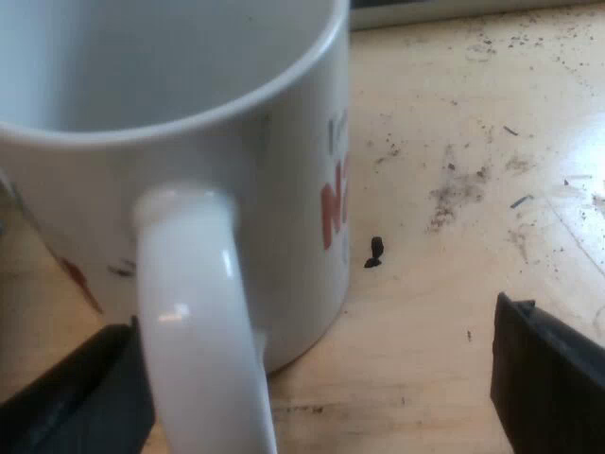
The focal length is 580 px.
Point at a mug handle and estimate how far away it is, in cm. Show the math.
Position in the image: (202, 358)
Edge pixels: (142, 331), (247, 315)
Span in pixels = sqrt((247 - 142)^2 + (331 - 315)^2) = 106 px
Actual span ≈ 1.7 cm
Distance = focal length * actual span / span in pixels = 580 * 1.7 / 106 = 9.3 cm
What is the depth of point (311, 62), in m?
0.108
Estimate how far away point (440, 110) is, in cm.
24.0
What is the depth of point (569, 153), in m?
0.218
